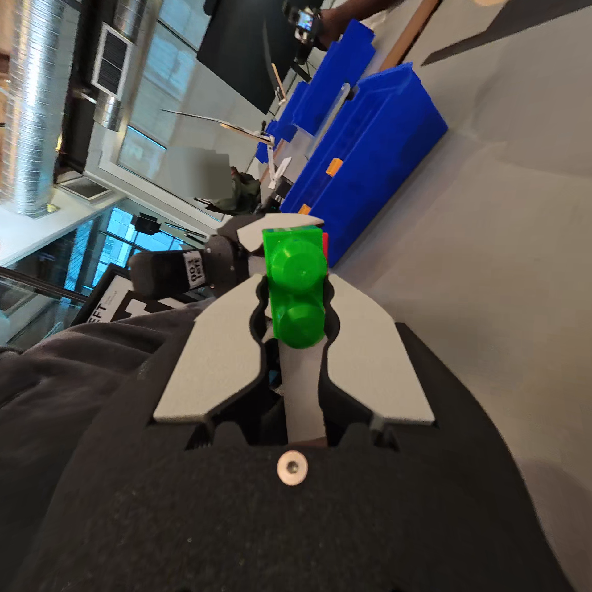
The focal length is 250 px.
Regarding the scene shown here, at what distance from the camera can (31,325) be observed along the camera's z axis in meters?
3.407

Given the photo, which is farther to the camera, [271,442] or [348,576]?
[271,442]

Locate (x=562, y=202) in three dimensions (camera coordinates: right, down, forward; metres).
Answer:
(0.211, -0.074, 0.197)

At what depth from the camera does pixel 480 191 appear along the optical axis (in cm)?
26.4

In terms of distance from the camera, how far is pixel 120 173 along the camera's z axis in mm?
4313

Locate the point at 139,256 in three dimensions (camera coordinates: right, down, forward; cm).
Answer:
(-13.5, -3.4, 21.4)

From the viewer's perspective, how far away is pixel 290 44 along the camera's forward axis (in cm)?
291.8

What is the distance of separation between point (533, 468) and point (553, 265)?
0.460 feet

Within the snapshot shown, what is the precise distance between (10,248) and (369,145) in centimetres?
371.7

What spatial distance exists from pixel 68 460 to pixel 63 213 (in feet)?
14.129

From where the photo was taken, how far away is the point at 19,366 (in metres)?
0.318

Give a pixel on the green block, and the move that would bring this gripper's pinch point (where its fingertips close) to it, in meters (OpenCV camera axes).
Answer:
[296,288], offset (0.001, 0.006, -0.024)

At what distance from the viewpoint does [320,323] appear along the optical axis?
0.130 m

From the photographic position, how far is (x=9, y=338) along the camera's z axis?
9.829 ft

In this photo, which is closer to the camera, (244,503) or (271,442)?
(244,503)

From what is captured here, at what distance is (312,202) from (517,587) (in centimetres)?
60.0

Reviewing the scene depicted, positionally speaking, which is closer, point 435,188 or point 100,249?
point 435,188

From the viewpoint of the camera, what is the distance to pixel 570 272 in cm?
17.5
